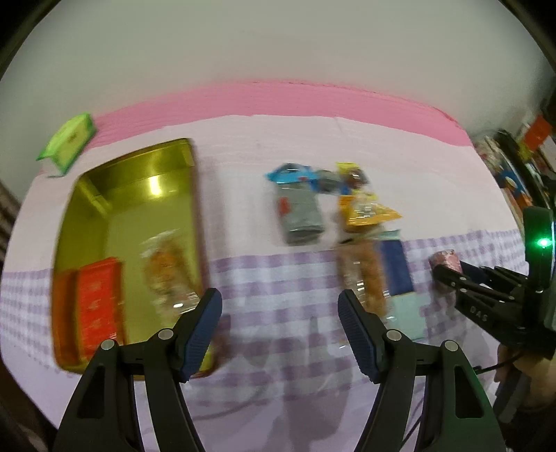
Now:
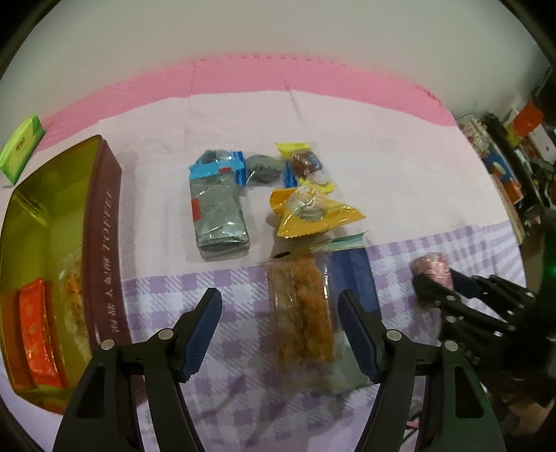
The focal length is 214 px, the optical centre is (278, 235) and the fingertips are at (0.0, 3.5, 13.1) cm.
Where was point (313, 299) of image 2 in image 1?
[372, 270]
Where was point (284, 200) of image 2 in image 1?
[347, 202]
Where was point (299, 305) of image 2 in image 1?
[361, 275]
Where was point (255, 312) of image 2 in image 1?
[326, 284]
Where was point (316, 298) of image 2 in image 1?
[373, 269]
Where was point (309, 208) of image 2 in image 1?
[366, 208]
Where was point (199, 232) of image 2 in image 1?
[290, 221]
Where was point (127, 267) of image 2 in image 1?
[217, 249]
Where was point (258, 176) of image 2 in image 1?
[323, 185]
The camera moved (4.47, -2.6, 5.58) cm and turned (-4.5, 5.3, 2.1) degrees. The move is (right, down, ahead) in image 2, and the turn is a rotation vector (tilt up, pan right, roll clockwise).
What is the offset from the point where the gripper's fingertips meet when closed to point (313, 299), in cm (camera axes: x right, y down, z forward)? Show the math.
Match in image 1: (372, 270)
Lens distortion: small
Corrected for the turn = (372, 270) rotated by (4.5, -5.3, -2.1) degrees = (349, 249)
Shift in y = 249 - 299 = -50 px
Pixels from centre = 249 - 235 = 14 px
Depth = (focal length × move down - pixels from centre × move ahead) / shift = (214 × (-2.6) - 14 × 5.58) / (-50) = (-556.4 - 78.12) / (-50) = -634.52 / (-50) = 12.7 cm
Right of the camera ≈ 2.2 cm
Down from the camera ≈ 3.9 cm
From the fingertips = (right, down, depth) - fingertips = (2.2, 3.9, 12.7) - (0.0, 3.5, 13.1) = (2.2, 0.4, -0.4) cm
If I closed now, would that point be between the fingertips? maybe
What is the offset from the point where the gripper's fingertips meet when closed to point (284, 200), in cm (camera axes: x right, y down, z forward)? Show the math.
Match in image 1: (347, 202)
Lens distortion: too large to triangulate
Depth ≈ 15.4 cm
Right of the camera = (x - centre x) × depth / focal length = (284 - 278) × 15.4 / 214 = 0.4 cm
Down from the camera = (y - centre y) × depth / focal length = (200 - 235) × 15.4 / 214 = -2.5 cm
From the fingertips = (right, down, depth) - fingertips = (0.4, -2.5, 15.4) - (0.0, 3.5, 13.1) = (0.4, -6.0, 2.3) cm
If I closed now, would that point be between the fingertips? no
